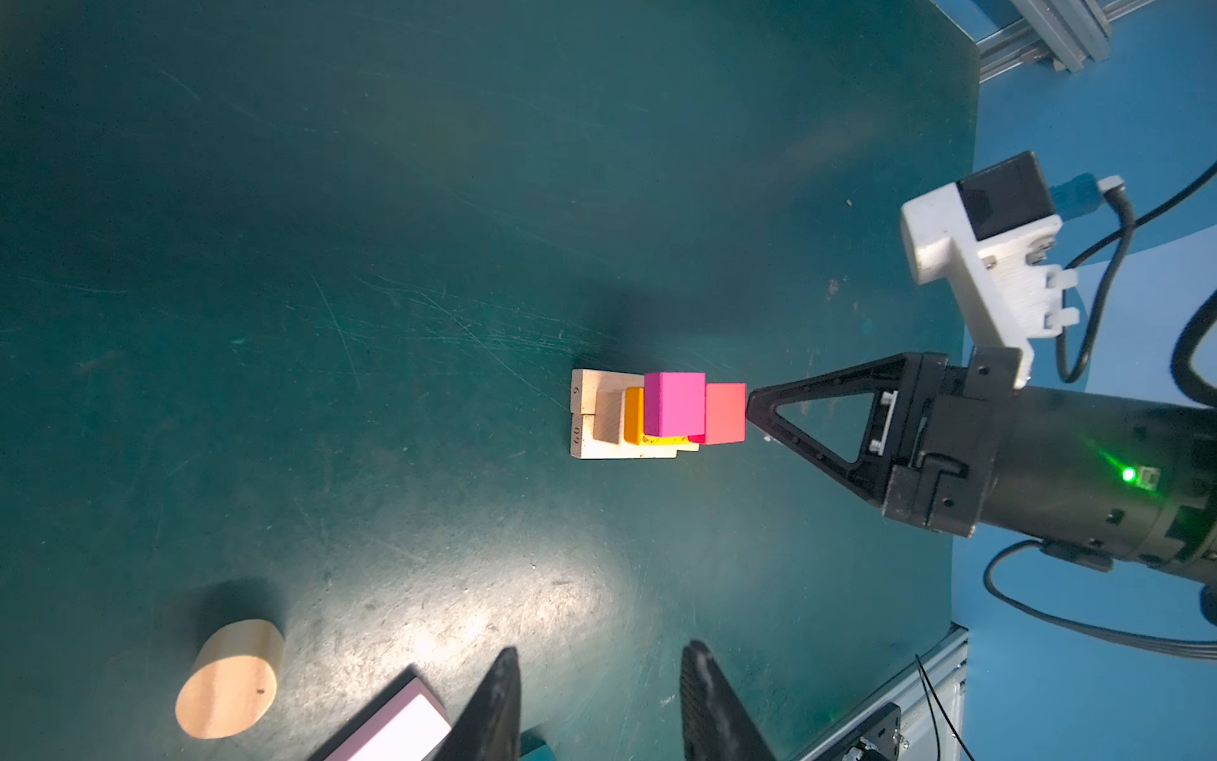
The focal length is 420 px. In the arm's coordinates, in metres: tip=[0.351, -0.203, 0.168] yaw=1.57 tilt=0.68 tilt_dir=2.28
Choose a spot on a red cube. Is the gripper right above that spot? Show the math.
Red cube: pixel (724, 414)
Going straight down, the gripper lands at: (442, 509)
Error right in the image ≈ 0.130 m
Error up in the image ≈ 0.046 m
Image right, in the arm's axes = (cos(yaw), sin(yaw)) = (cos(1.57), sin(1.57)) = (0.001, 1.000)
Image up, in the arm's axes = (-sin(yaw), cos(yaw)) = (-1.000, 0.001)
Move = error right · image right + error up · image up = 0.130 · (0.001, 1.000) + 0.046 · (-1.000, 0.001) = (-0.046, 0.130) m
Target = tip + move = (0.351, -0.203) + (-0.046, 0.130) = (0.305, -0.073) m
Distance to move = √((-0.046)² + 0.130²) = 0.138 m
Lined up (within 0.02 m)? 0.138 ≥ 0.02, so no
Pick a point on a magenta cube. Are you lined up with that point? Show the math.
Magenta cube: pixel (672, 403)
Going straight down, the gripper lands at: (442, 509)
Error right in the image ≈ 0.094 m
Error up in the image ≈ 0.052 m
Image right, in the arm's axes = (cos(yaw), sin(yaw)) = (cos(1.57), sin(1.57)) = (0.001, 1.000)
Image up, in the arm's axes = (-sin(yaw), cos(yaw)) = (-1.000, 0.001)
Move = error right · image right + error up · image up = 0.094 · (0.001, 1.000) + 0.052 · (-1.000, 0.001) = (-0.052, 0.094) m
Target = tip + move = (0.351, -0.203) + (-0.052, 0.094) = (0.299, -0.109) m
Distance to move = √((-0.052)² + 0.094²) = 0.107 m
Lined up (within 0.02 m)? 0.107 ≥ 0.02, so no
